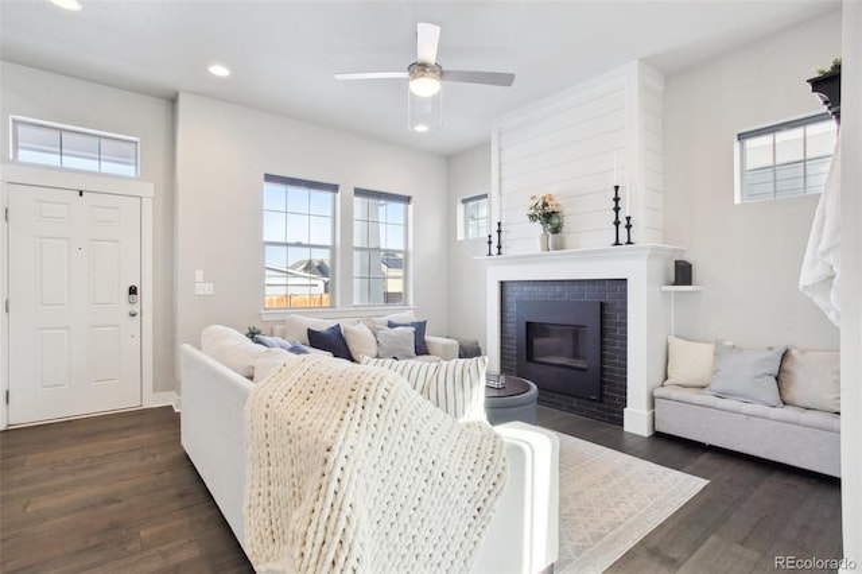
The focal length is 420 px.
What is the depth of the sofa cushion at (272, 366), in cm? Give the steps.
Endpoints: (253, 382), (291, 352)
True size ≈ 20.9 cm
Size in the image = sqrt((291 - 253)^2 + (382 - 352)^2) = 48 px
Depth = focal length * true size / size in the image = 420 * 20.9 / 48 = 182.9 cm
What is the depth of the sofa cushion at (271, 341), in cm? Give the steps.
Endpoints: (252, 339), (291, 345)
True size ≈ 28.6 cm
Size in the image = sqrt((291 - 252)^2 + (345 - 339)^2) = 39 px
Depth = focal length * true size / size in the image = 420 * 28.6 / 39 = 308.0 cm
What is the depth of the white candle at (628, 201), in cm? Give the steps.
Endpoints: (629, 184), (629, 215)
True size ≈ 26.3 cm
Size in the image = 215 - 184 = 31 px
Depth = focal length * true size / size in the image = 420 * 26.3 / 31 = 356.3 cm
